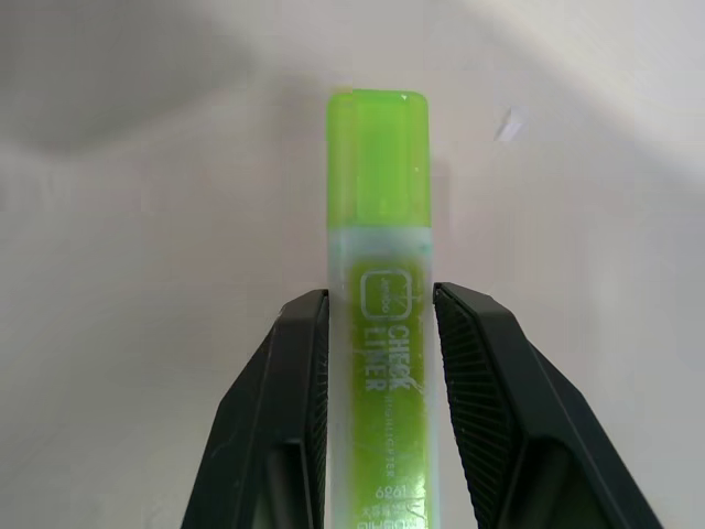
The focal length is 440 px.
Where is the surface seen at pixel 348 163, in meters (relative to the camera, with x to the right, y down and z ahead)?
(0.000, -0.022, 0.093)

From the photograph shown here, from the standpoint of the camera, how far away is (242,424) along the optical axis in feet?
0.199

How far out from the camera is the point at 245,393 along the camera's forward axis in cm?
6.4

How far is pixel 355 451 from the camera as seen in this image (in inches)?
3.46

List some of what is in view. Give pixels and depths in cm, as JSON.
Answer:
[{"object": "light-green marker", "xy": [381, 299], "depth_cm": 9.1}]

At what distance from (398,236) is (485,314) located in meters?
0.026

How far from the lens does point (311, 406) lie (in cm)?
6.2

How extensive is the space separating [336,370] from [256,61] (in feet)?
0.322

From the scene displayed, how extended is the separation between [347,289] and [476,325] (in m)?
0.028

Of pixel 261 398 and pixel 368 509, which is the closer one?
pixel 261 398

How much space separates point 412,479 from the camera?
0.291ft

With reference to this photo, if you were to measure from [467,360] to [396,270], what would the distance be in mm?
25

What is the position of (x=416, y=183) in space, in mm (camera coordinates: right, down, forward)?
(15, -18, 94)

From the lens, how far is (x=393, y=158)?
9.3cm

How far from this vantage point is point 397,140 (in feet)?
0.307

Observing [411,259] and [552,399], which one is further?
[411,259]

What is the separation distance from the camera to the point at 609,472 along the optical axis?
5.7 cm
